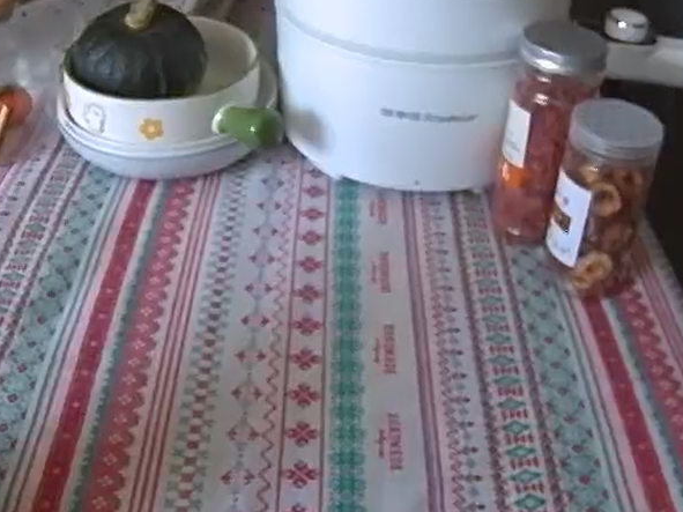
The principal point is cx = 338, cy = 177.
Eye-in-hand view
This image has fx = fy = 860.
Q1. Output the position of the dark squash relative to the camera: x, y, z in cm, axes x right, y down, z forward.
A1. (-13.7, -7.0, 61.3)

